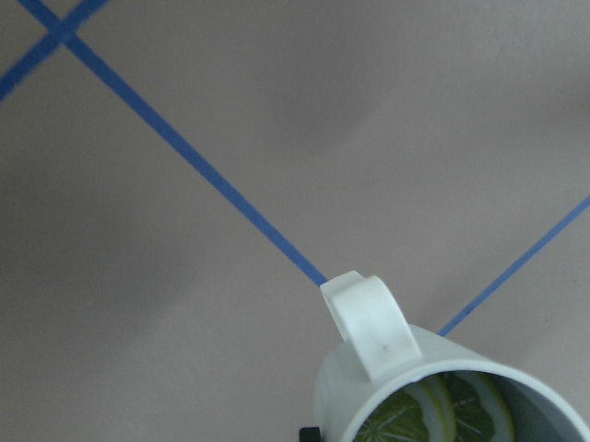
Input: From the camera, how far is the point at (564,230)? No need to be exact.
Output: 42cm
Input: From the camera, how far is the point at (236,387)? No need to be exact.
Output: 37cm
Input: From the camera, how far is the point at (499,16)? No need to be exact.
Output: 34cm
